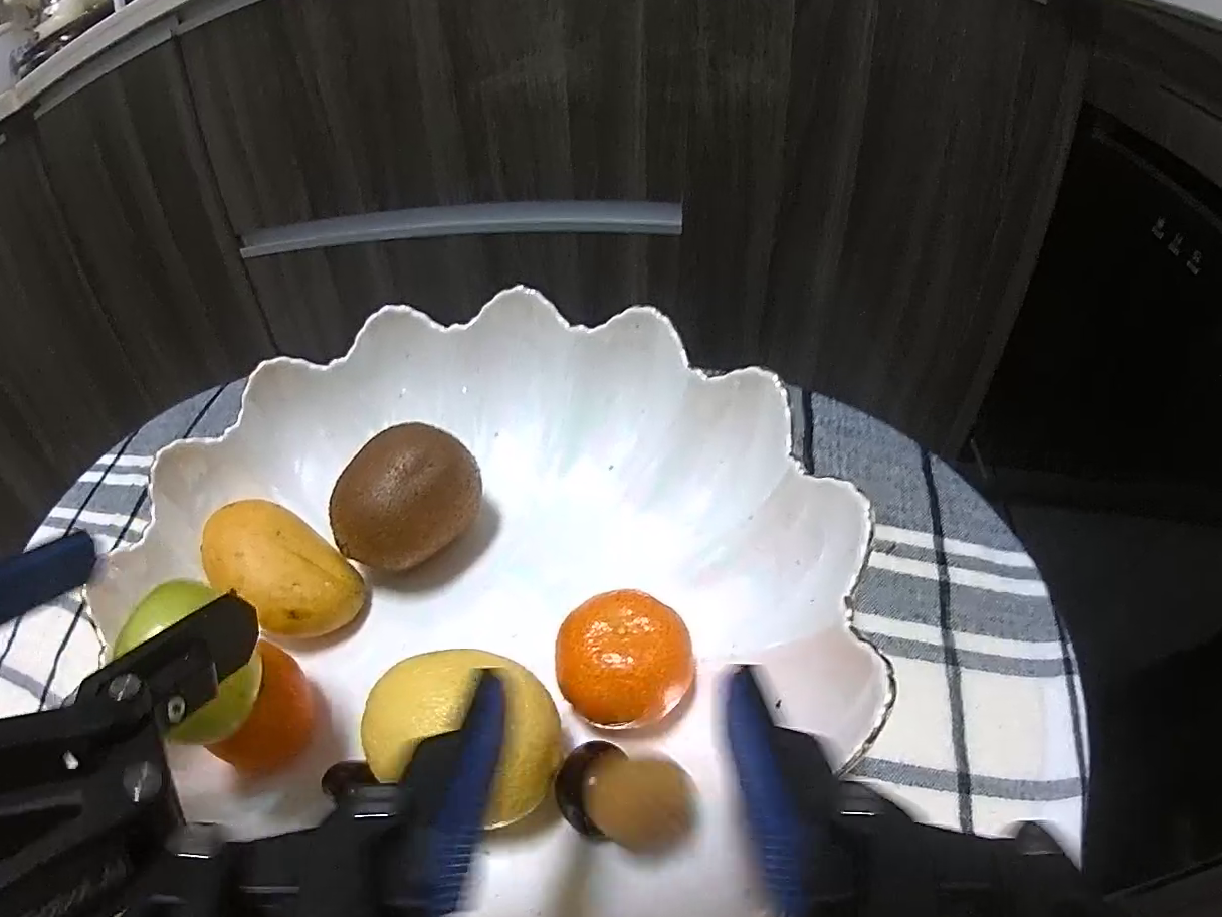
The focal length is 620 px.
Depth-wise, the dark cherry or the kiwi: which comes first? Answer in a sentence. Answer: It's the dark cherry.
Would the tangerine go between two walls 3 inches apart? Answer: Yes
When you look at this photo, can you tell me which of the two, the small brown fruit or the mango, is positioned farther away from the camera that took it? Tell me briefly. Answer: The mango.
